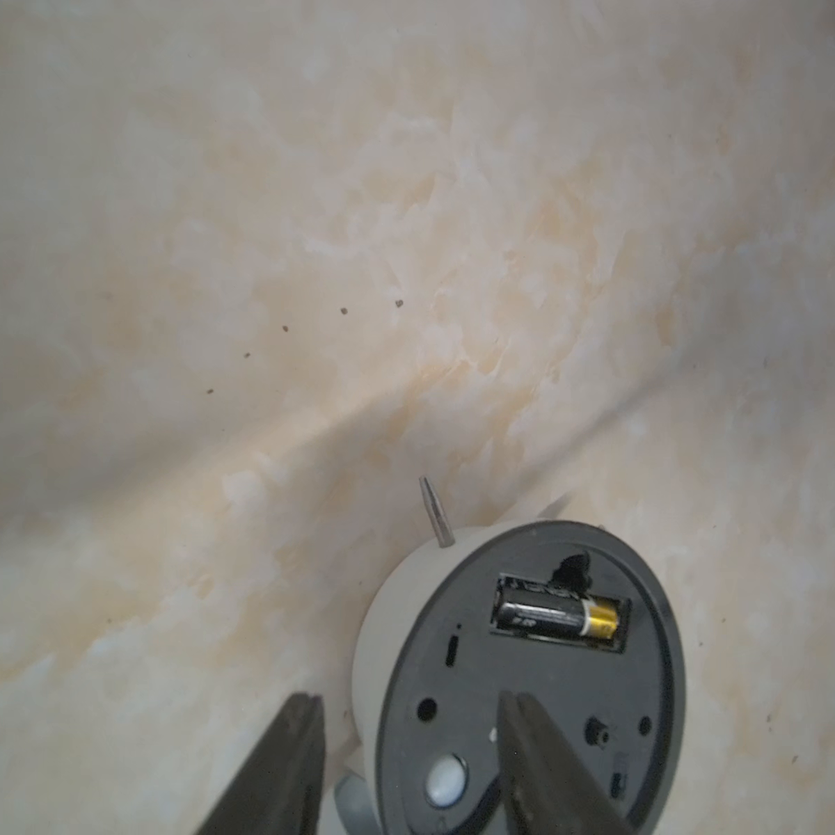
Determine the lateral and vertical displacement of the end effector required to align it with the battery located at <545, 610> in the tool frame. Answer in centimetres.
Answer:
right: 4.6 cm; down: 2.0 cm
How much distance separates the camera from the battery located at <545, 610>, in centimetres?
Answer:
14.2 cm
